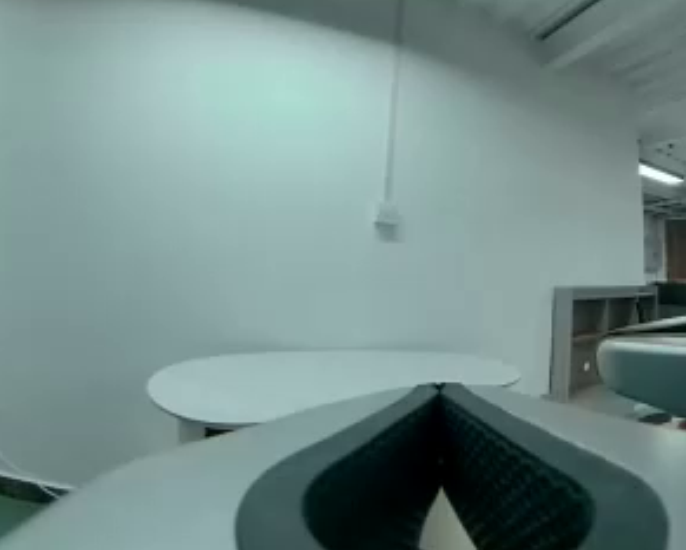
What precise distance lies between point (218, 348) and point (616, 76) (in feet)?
9.51

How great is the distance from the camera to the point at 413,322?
1.54 m

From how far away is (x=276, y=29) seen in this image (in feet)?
4.42

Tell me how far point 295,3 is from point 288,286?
1.25 m

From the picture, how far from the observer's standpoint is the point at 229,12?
51.28 inches

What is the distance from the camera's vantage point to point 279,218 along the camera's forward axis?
55.68 inches

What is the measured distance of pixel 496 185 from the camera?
5.216 ft

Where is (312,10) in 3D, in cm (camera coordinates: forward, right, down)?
(136.5, -19.3, -117.4)

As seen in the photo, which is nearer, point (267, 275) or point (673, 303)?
point (267, 275)

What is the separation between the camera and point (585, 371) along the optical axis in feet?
5.59

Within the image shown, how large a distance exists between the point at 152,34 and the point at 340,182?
1028 millimetres

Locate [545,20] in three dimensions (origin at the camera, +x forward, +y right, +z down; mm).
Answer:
(1434, 1074, -1410)

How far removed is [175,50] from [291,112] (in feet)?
1.83

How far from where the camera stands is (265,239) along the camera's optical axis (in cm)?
140.9

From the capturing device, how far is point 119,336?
1326mm

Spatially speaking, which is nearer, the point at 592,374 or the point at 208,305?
the point at 208,305

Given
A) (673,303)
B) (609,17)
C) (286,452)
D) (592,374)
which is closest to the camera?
(286,452)

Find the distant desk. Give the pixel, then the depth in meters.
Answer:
[307, 378], 1.135 meters
